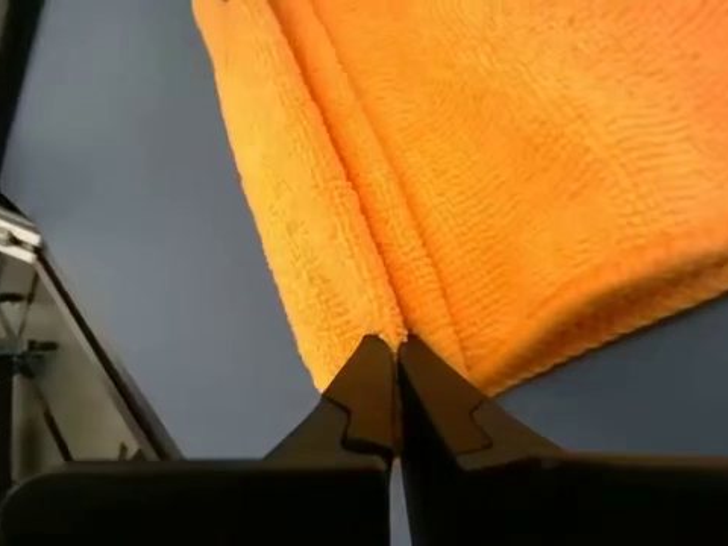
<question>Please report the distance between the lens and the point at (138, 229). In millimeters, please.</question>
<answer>~235mm</answer>
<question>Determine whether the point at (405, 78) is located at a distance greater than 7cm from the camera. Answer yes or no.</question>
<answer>yes</answer>
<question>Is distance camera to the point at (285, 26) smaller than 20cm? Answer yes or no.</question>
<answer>yes</answer>
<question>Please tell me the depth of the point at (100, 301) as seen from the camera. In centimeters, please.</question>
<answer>~26.1cm</answer>
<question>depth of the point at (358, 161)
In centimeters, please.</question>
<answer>~13.1cm</answer>
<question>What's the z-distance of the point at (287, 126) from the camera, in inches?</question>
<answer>~5.3in</answer>
